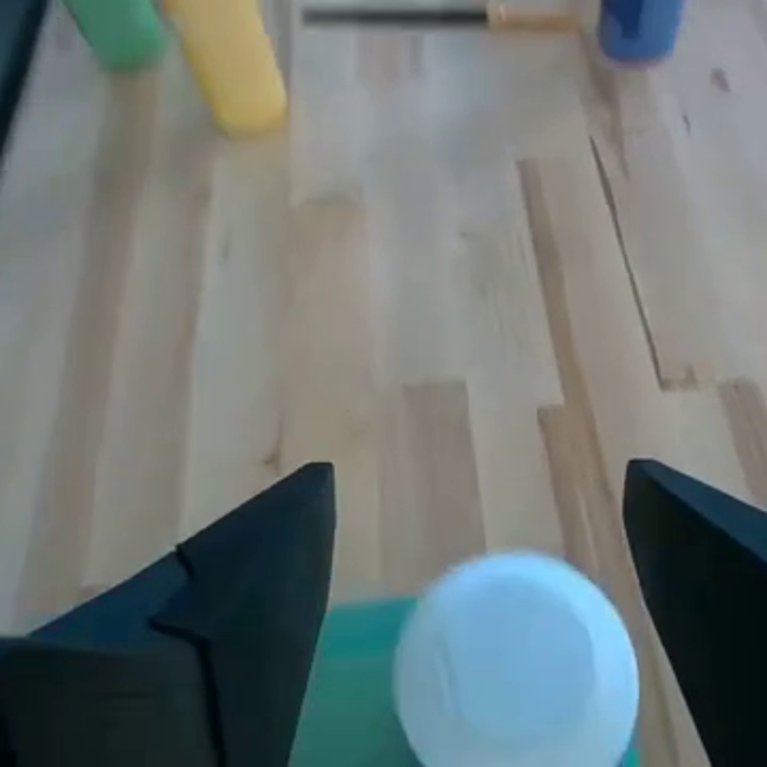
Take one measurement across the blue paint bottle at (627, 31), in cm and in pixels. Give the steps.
True size ≈ 4.6 cm
Opposite edges: (597, 31), (676, 31)
Size in the image = 676 - 597 = 79 px
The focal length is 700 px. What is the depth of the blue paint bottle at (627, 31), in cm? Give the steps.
Depth = focal length * true size / size in the image = 700 * 4.6 / 79 = 40.8 cm
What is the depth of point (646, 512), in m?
0.099
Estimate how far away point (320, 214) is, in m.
0.386
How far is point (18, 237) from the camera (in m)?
0.402
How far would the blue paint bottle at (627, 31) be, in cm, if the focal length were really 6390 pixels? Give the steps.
Depth = focal length * true size / size in the image = 6390 * 4.6 / 79 = 372.1 cm
